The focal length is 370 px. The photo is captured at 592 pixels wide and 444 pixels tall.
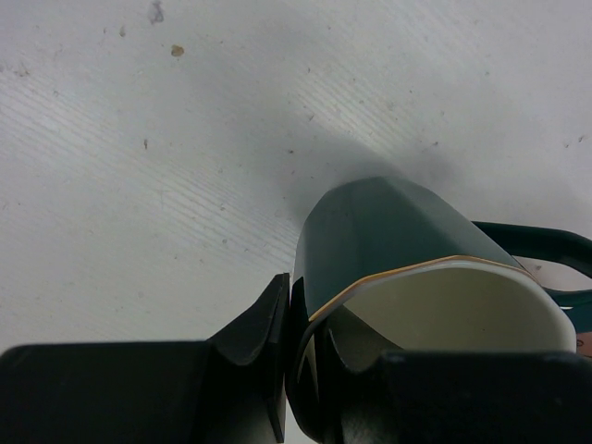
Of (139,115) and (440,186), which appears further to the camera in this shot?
(440,186)

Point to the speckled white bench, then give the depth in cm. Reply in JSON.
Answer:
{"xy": [140, 185], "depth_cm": 19.0}

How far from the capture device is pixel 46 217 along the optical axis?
192mm

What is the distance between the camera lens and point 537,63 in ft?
0.608

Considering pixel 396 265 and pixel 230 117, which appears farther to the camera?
pixel 230 117

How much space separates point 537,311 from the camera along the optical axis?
0.358ft

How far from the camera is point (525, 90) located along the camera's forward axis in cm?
19.0

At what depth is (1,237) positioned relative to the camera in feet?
0.635

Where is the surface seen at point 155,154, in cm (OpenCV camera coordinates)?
(-7.5, -3.7, 18.4)

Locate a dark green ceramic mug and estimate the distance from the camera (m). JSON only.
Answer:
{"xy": [388, 230], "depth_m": 0.112}

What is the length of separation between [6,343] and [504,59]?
328 millimetres

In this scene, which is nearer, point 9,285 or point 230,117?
point 230,117

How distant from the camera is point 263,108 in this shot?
0.593 feet

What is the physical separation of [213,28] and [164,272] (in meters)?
0.133

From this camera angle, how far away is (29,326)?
0.714 ft

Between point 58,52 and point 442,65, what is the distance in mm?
181

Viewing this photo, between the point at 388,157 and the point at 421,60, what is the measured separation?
5.0 cm

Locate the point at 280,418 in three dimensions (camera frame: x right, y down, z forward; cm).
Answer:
(-0.6, 4.9, 9.4)

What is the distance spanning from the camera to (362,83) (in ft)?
0.592
